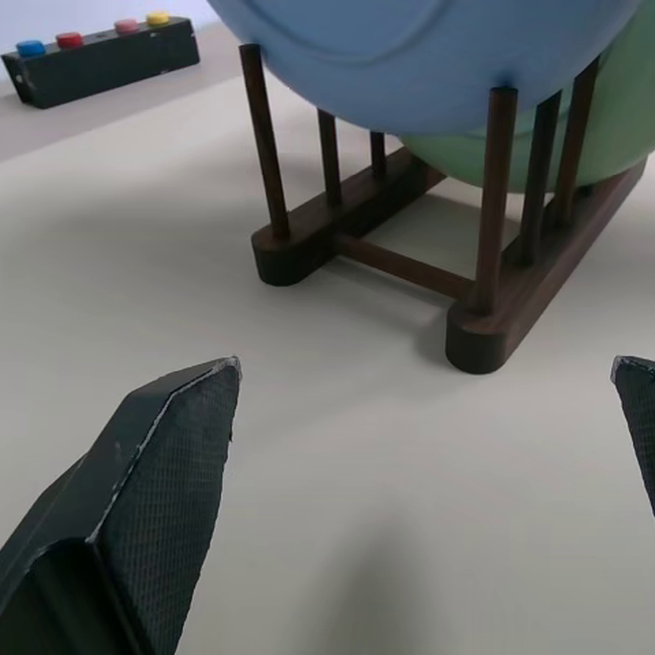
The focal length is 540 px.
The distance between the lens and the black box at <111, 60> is 48.8 centimeters.
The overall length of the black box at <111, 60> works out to 17.2 centimeters.
